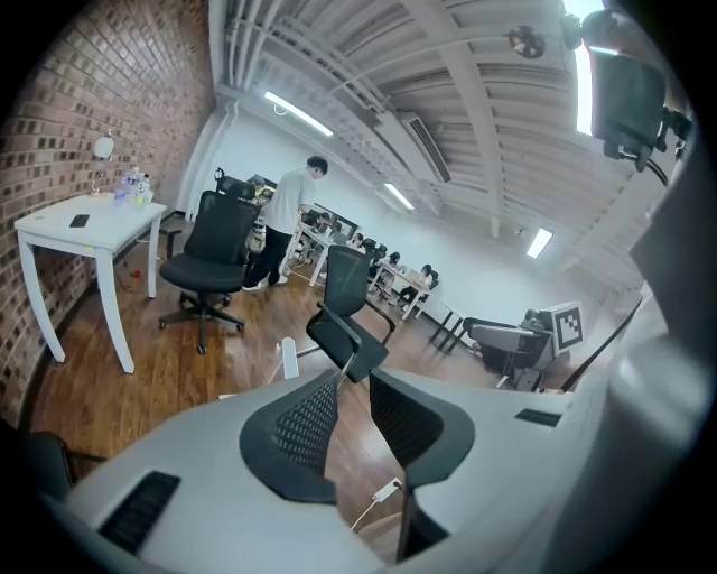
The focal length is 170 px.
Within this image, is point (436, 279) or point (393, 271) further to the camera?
point (436, 279)

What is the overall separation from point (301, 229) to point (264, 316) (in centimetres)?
216.3

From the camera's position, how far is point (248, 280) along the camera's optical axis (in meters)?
1.788

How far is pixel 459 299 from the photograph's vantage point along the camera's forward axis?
151.11 inches

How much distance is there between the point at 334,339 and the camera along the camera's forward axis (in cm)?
105.4

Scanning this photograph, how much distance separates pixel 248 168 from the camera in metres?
2.806

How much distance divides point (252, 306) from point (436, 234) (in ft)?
15.631

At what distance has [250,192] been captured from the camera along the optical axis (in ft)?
4.194

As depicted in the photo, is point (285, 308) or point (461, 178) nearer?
point (285, 308)

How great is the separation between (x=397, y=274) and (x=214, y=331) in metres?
3.361

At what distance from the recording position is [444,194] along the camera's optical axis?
12.472ft

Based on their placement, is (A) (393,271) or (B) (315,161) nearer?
(B) (315,161)

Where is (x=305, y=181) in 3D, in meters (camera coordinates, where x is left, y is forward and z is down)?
(0.482, 1.544, -1.030)

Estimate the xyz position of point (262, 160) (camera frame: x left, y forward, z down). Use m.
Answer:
(1.913, 2.894, -2.582)

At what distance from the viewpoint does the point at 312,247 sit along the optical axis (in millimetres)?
3577

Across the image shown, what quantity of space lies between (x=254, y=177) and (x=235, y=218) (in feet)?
4.688

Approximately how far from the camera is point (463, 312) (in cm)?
373.0
